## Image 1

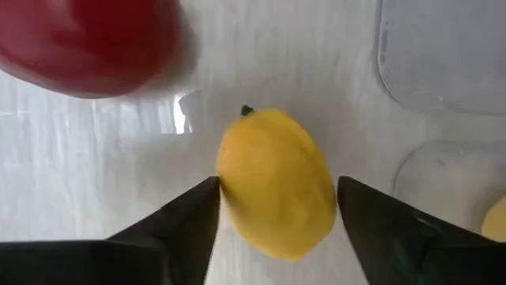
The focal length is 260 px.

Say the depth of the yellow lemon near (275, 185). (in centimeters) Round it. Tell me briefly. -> Close to 10 centimeters.
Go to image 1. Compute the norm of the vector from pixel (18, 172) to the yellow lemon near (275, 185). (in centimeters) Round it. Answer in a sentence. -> It's about 13 centimeters.
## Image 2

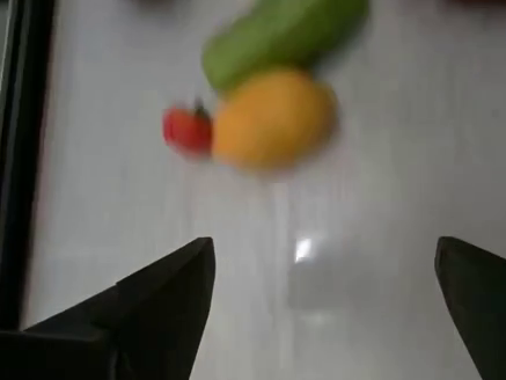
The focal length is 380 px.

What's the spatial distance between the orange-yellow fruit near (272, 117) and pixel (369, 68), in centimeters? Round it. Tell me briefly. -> Around 8 centimeters, point to point.
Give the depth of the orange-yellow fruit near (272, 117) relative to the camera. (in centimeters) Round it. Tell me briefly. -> Close to 20 centimeters.
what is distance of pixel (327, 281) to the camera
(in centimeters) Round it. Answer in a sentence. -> That's 22 centimeters.
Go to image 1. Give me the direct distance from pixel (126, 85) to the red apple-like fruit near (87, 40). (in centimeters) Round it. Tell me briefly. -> Best guess: 2 centimeters.
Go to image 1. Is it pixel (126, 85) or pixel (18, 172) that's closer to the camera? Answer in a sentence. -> Pixel (126, 85) sits closer.
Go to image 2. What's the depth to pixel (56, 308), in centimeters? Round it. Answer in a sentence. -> I'd estimate 28 centimeters.
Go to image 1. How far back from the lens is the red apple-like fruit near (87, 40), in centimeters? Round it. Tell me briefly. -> 7 centimeters or so.
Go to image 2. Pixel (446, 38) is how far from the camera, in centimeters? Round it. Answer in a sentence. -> I'd say 22 centimeters.
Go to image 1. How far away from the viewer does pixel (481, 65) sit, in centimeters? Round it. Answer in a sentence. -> Pixel (481, 65) sits about 15 centimeters away.
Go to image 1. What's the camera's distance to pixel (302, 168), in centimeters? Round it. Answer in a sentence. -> It's 10 centimeters away.
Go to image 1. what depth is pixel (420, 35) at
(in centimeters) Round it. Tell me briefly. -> Close to 14 centimeters.
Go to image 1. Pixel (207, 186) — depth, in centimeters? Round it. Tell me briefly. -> Somewhere near 9 centimeters.
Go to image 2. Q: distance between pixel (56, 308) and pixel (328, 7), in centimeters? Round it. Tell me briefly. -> About 27 centimeters, straight-line.
